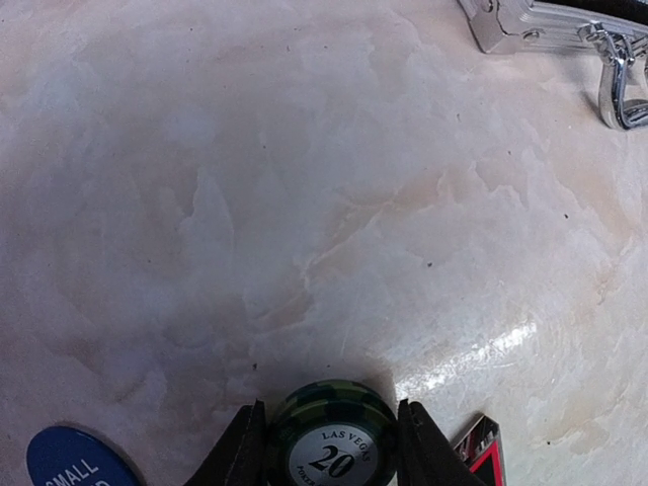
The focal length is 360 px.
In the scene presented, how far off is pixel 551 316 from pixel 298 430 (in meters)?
0.096

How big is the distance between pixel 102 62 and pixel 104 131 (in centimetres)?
2.7

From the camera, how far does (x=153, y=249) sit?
9.5 cm

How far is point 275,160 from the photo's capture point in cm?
10.1

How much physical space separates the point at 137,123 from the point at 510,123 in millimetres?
127

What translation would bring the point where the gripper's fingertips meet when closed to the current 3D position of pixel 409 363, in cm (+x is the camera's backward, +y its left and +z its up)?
(-0.9, -2.5, 1.4)

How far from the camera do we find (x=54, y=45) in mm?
92

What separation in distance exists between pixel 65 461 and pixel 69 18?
16.1cm

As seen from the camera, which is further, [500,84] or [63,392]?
[500,84]

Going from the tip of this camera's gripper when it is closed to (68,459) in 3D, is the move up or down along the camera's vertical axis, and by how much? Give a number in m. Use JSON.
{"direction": "down", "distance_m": 0.022}

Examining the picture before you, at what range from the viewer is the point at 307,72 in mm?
104

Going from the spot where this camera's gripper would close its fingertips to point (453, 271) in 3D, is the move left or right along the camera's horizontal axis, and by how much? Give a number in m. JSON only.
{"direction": "right", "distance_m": 0.039}

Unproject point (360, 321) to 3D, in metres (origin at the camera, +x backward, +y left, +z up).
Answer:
(-0.102, -0.010, -0.023)

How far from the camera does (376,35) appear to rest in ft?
0.353

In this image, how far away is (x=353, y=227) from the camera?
103 millimetres

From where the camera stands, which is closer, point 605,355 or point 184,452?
point 184,452

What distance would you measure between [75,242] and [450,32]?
147 mm

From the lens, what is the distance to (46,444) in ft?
0.271

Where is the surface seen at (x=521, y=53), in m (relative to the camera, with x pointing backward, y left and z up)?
(-0.116, -0.080, 0.077)

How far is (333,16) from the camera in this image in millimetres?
106

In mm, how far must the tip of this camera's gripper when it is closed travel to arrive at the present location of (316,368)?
16

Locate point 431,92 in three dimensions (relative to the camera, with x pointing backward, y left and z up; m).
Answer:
(-0.109, -0.036, 0.050)

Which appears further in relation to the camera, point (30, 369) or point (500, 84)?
point (500, 84)

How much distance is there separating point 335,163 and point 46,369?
11.6 centimetres

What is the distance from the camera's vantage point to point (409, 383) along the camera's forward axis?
0.339 ft
